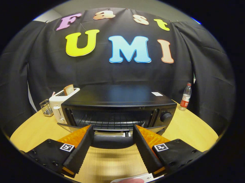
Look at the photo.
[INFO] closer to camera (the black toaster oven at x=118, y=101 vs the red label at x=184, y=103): black toaster oven
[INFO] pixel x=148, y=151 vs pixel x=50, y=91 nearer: pixel x=148, y=151
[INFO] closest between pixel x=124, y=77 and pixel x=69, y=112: pixel x=69, y=112
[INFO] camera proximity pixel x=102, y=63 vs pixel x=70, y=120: pixel x=70, y=120
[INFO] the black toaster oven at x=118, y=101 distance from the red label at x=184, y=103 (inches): 19
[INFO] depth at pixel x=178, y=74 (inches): 28
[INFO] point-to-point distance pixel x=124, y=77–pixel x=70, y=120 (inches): 21
